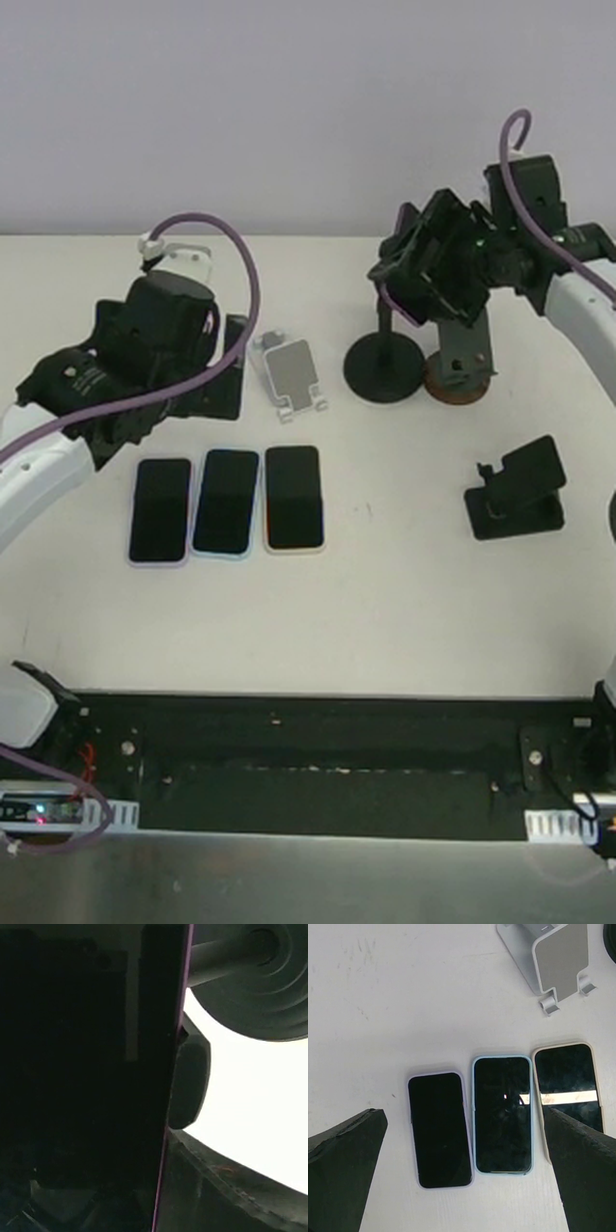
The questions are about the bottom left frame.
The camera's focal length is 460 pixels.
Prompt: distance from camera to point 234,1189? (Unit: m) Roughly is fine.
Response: 0.09 m

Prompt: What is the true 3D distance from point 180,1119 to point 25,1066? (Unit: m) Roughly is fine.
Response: 0.04 m

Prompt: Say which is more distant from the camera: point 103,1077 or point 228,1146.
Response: point 228,1146

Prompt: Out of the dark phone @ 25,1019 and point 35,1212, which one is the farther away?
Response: point 35,1212

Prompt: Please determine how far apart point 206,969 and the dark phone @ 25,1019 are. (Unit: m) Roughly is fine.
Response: 0.15 m

